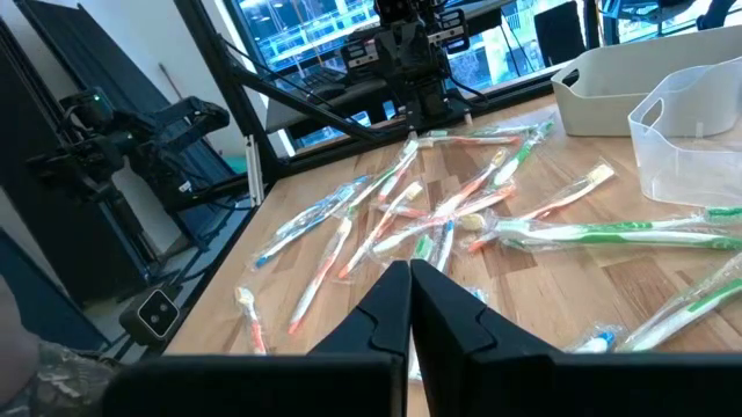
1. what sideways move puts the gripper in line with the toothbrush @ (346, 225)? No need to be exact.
left by 6 cm
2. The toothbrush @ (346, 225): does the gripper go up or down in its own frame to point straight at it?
down
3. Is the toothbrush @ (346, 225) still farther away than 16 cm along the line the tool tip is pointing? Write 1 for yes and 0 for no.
1
